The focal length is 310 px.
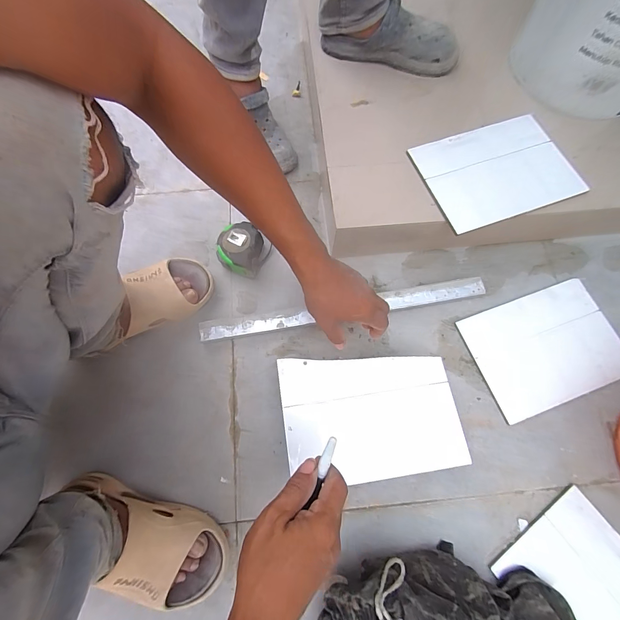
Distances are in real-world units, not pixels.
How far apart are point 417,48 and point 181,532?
34.05 inches

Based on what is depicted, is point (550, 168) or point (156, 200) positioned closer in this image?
point (550, 168)

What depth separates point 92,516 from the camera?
1.172 feet

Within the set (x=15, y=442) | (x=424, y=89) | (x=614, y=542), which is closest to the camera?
(x=15, y=442)

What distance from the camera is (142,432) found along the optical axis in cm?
49.0

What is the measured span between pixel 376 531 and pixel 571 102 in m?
0.798

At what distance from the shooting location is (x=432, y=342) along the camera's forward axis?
1.752ft

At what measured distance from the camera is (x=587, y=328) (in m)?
0.528

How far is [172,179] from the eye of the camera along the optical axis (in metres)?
0.635

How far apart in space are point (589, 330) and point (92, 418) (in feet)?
2.758

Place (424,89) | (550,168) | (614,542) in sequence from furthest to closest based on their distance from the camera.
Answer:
(424,89) → (550,168) → (614,542)

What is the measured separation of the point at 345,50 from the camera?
0.587 m

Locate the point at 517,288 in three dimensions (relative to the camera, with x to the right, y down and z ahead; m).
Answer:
(0.378, -0.039, 0.558)

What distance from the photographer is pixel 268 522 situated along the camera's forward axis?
248 millimetres

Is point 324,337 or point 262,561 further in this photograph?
point 324,337

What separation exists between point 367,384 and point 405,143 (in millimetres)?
415

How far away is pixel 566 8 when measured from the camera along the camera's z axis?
495 mm

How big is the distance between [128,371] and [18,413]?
203 mm

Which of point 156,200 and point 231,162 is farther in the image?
point 156,200

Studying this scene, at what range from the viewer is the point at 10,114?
0.547 ft

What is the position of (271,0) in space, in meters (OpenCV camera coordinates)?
(-0.095, -0.753, 0.746)

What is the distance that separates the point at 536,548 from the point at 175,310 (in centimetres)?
63.4

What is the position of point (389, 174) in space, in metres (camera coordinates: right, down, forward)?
(0.134, -0.229, 0.518)
